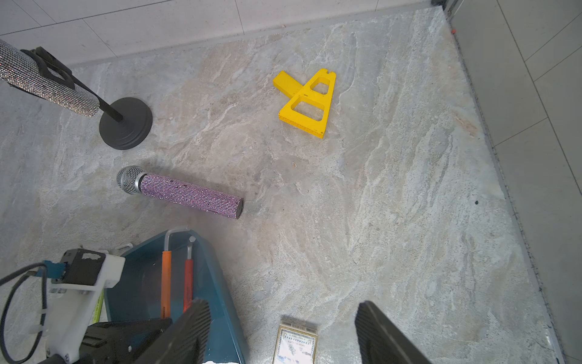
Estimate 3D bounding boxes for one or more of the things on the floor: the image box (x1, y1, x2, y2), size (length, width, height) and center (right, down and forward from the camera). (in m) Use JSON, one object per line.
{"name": "pink glittery microphone", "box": [116, 166, 243, 218], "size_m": [0.257, 0.046, 0.048], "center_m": [-0.213, 0.022, 0.393]}

